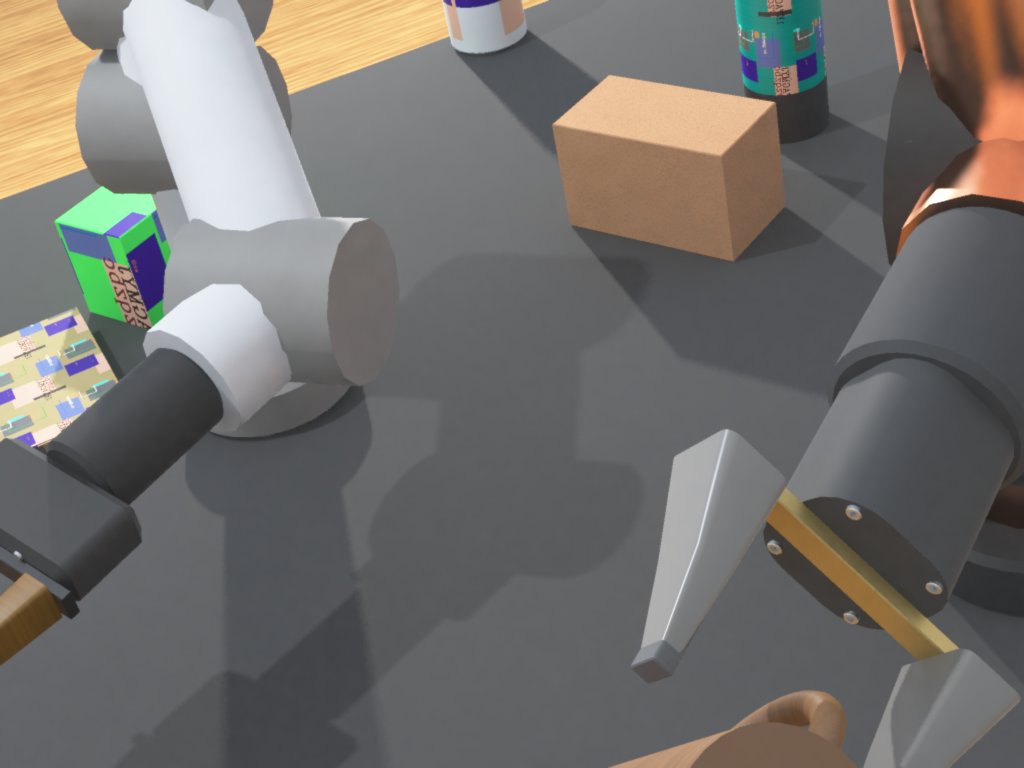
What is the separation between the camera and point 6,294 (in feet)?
4.153

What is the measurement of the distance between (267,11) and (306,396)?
0.774ft

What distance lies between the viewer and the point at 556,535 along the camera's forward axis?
0.949 m

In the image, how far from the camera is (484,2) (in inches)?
55.42

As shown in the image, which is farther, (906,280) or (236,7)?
(236,7)

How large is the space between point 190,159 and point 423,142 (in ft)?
1.513

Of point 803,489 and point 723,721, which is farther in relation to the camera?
point 723,721

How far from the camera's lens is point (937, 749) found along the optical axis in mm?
495

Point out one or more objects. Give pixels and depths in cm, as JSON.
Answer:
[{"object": "box", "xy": [671, 165], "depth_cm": 111.2}]

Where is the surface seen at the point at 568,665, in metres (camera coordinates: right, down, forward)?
(0.029, 0.144, 0.869)

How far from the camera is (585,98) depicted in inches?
46.25

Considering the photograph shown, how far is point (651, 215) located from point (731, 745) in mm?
758

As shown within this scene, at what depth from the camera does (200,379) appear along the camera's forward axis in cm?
83.3

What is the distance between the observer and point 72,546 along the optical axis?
0.772 m

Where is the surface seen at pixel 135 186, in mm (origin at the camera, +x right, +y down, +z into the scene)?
(-219, -115, 990)

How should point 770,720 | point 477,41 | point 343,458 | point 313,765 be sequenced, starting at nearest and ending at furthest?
point 770,720, point 313,765, point 343,458, point 477,41

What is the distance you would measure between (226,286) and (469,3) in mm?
625

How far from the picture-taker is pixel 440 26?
3126 mm
